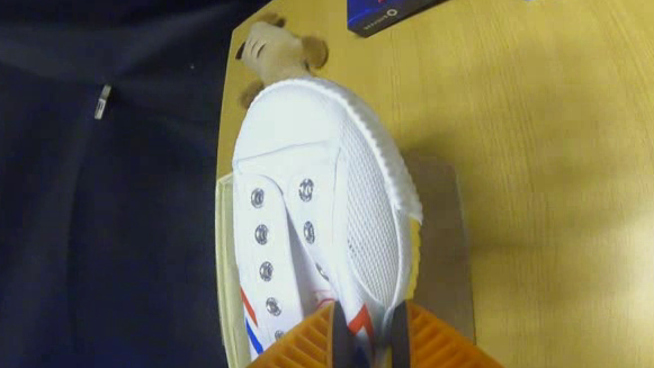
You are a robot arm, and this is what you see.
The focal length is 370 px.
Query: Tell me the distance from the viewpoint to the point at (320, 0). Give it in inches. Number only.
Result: 23.5
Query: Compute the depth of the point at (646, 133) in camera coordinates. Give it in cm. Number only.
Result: 23.4
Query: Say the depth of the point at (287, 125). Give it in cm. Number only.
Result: 16.7
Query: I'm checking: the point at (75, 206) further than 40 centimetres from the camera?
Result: Yep
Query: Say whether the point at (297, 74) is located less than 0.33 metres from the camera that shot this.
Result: Nope
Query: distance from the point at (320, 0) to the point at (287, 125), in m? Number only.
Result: 0.556
